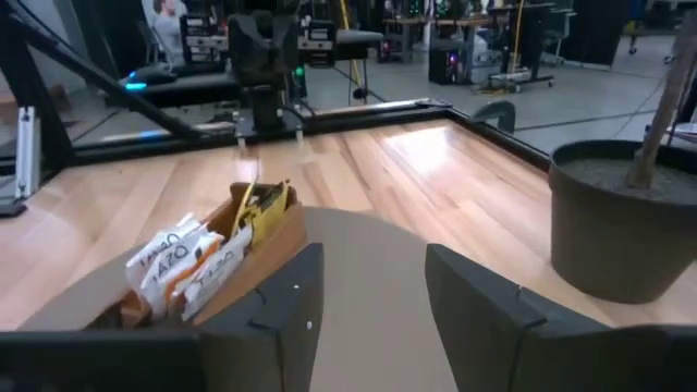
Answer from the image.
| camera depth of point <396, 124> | 716 millimetres |
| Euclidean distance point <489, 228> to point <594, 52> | 6306 millimetres |
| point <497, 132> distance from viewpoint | 602 millimetres |
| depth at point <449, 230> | 376 millimetres |
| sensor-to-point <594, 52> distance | 5147 millimetres |
